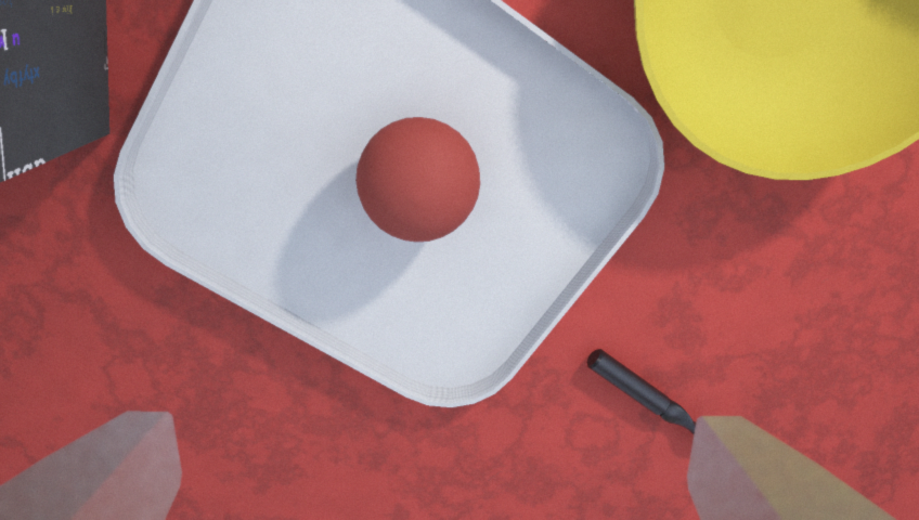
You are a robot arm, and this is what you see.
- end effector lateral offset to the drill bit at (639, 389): Right: 4.2 in.
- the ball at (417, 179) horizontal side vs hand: Left.
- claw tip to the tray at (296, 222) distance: 9.8 in.
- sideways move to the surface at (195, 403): Left: 5.8 in.
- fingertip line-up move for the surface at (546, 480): Right: 2.4 in; down: 8.2 in.
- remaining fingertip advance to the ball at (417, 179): 7.0 in.
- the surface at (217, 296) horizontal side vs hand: Left.
